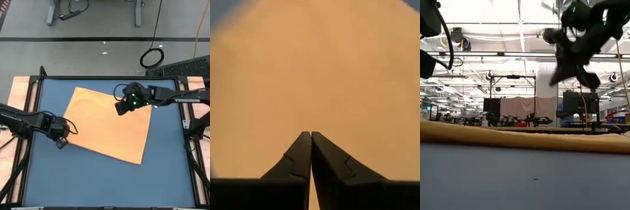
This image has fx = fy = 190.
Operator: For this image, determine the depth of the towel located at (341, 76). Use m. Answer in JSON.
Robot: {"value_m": 0.244}
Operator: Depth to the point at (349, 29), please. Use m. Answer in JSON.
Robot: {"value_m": 0.247}
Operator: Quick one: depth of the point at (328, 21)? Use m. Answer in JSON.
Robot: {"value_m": 0.263}
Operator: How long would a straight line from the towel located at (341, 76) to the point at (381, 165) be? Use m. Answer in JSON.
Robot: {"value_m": 0.113}
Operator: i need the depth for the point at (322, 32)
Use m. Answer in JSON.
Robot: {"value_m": 0.264}
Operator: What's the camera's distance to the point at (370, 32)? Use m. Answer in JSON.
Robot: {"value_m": 0.236}
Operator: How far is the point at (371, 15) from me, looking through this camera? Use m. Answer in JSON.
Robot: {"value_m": 0.238}
